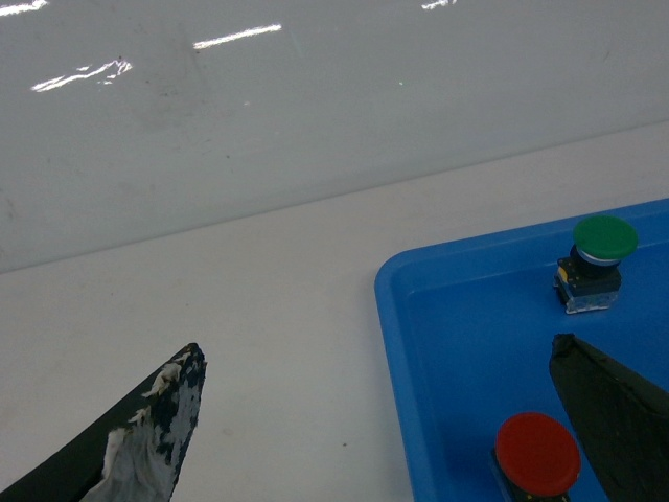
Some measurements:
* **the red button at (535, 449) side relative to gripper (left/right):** Right.
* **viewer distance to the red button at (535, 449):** 20.3 cm.
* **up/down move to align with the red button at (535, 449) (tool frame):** Down: 11.0 cm.
